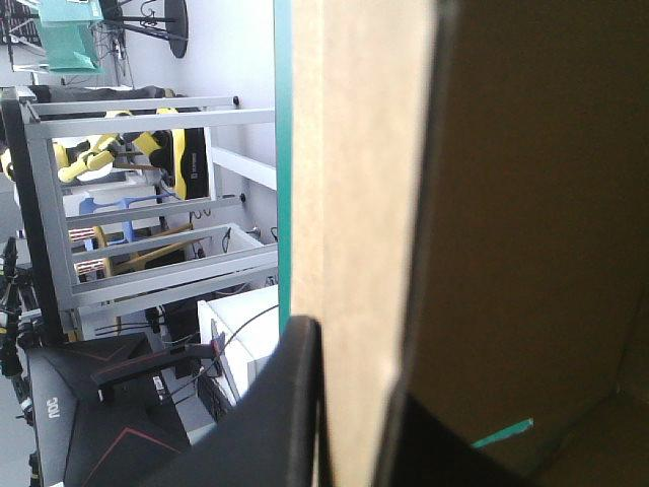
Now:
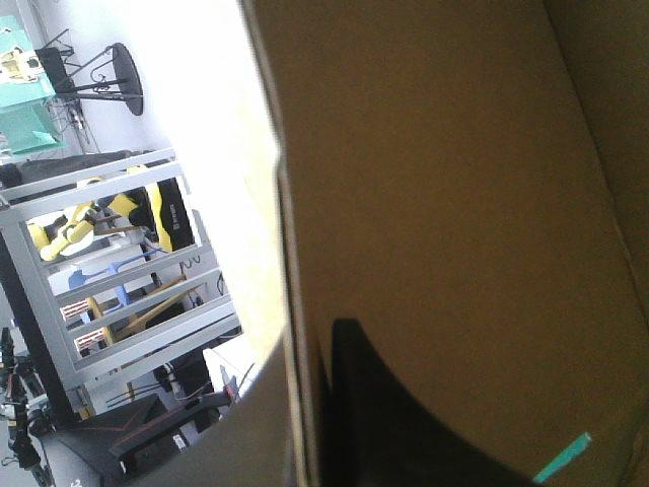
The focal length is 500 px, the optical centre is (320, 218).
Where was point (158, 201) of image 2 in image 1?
[181, 147]
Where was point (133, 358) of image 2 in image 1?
[128, 294]
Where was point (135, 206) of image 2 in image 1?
[158, 147]
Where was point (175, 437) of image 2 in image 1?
[155, 378]
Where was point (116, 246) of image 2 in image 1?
[131, 181]
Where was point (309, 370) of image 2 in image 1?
on the gripper
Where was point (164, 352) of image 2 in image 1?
[159, 295]
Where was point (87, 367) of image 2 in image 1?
[83, 293]
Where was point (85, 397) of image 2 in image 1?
[77, 321]
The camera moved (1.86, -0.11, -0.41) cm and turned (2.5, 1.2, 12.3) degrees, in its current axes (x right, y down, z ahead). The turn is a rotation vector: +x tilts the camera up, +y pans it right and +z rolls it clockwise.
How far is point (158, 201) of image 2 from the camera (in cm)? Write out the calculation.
Same point in image 1: (181, 147)
Lens distortion: small
With the camera's turn undone = (181, 147) rotated by (-2.5, -1.2, -12.3) degrees = (161, 201)
Disparity in x = 161 − 158 = 3 px, too small to triangulate
Depth ≈ 321.9 cm
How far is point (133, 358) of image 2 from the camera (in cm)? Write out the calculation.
Same point in image 1: (128, 294)
Lens distortion: small
With the camera's turn undone = (128, 294) rotated by (-2.5, -1.2, -12.3) degrees = (137, 358)
Disparity in x = 137 − 133 = 4 px, too small to triangulate
Depth ≈ 165.2 cm
